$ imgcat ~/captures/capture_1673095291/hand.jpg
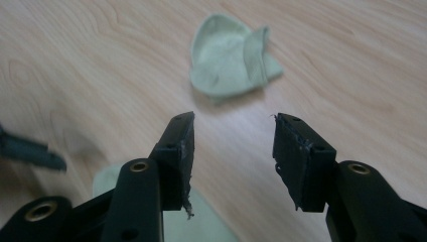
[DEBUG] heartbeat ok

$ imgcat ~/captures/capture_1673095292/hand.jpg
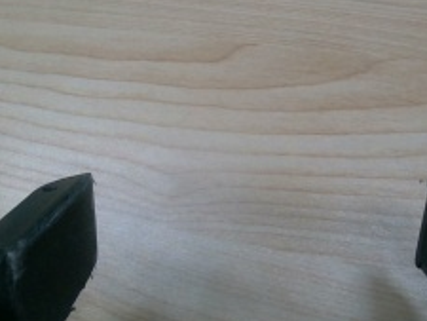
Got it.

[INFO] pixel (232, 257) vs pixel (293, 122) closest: Pixel (232, 257).
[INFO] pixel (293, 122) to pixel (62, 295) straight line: 9.6cm.
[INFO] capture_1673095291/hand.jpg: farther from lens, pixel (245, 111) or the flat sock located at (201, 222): Pixel (245, 111).
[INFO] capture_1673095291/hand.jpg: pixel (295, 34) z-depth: 24.0cm.
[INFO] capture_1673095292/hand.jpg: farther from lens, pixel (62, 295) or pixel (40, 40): Pixel (40, 40).
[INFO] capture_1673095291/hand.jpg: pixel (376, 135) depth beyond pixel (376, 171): 12.0cm.
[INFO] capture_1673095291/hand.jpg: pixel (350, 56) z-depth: 22.3cm.
